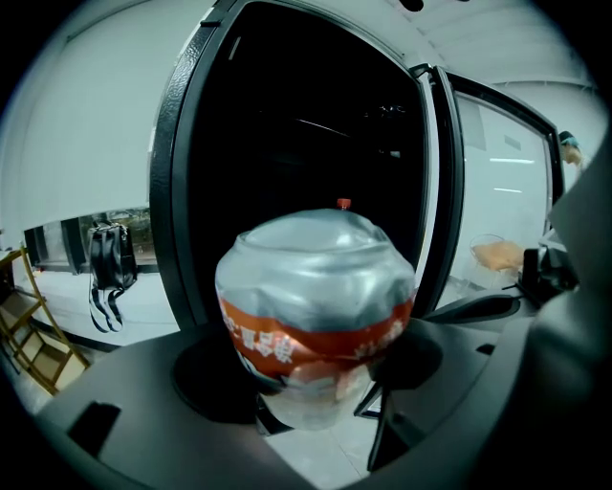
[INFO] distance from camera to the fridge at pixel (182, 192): 3.2 inches
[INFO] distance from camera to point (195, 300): 4.1 inches
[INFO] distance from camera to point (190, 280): 3.9 inches
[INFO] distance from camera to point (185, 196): 3.3 inches
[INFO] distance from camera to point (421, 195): 8.1 inches
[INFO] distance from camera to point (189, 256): 3.7 inches
